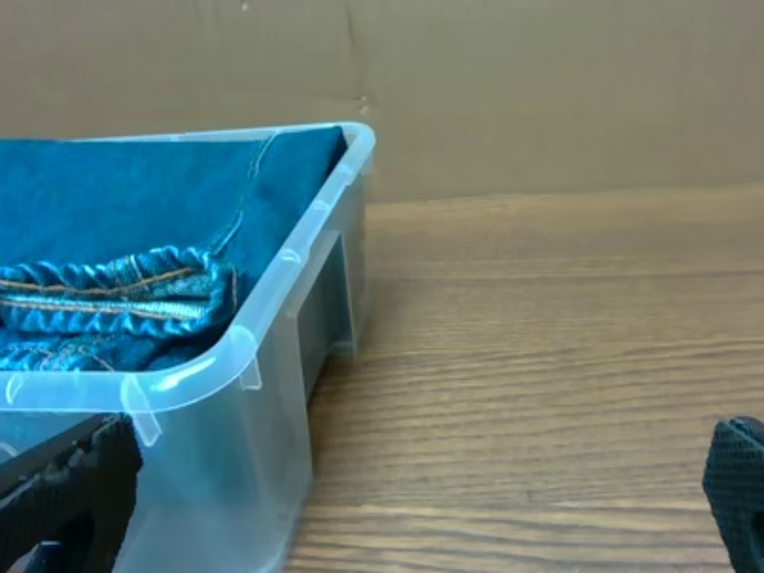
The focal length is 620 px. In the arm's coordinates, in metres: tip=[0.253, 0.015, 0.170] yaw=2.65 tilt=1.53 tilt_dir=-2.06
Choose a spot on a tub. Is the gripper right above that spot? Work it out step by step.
Tub: pixel (258, 347)
Going straight down, the gripper lands: below the image
Offset right in the image: about -0.063 m
Offset up in the image: about 0.106 m
Image right, in the arm's axes = (cos(yaw), sin(yaw)) = (cos(2.65), sin(2.65)) = (-0.882, 0.472)
Image up, in the arm's axes = (-sin(yaw), cos(yaw)) = (-0.472, -0.882)
Move = offset right * image right + offset up * image up = -0.063 * (-0.882, 0.472) + 0.106 * (-0.472, -0.882) = (0.006, -0.123) m
New position = tip + move = (0.253, 0.015) + (0.006, -0.123) = (0.259, -0.108) m
Length of the move = sqrt(0.006^2 + (-0.123)^2) = 0.123 m
Lined up (within 0.02 m)? 0.123 >= 0.02, so no
